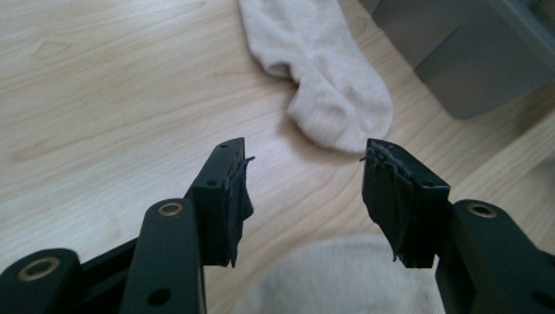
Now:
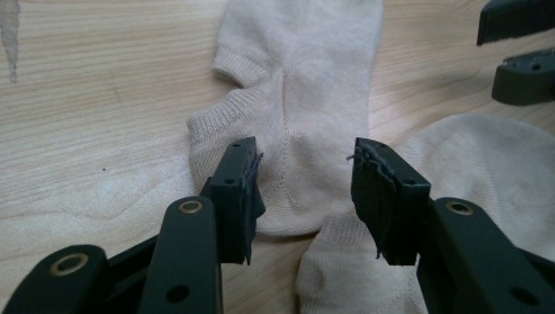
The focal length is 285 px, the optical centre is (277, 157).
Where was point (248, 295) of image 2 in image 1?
out of view
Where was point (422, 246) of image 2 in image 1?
on the gripper
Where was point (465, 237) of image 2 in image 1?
on the gripper
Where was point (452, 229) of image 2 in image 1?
on the gripper
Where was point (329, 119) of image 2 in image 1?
hidden
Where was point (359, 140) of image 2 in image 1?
on the gripper
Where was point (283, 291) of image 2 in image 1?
out of view
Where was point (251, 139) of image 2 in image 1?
on the gripper
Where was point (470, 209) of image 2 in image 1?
on the gripper
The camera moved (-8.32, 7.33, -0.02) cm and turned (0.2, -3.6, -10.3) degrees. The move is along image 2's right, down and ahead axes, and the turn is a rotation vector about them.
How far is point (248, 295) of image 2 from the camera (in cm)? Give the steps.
In image 1: out of view, so can't triangulate
Depth ≈ 10.9 cm
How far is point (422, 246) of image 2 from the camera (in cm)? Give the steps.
In image 1: it moves with the camera, so can't triangulate
Depth ≈ 7.5 cm
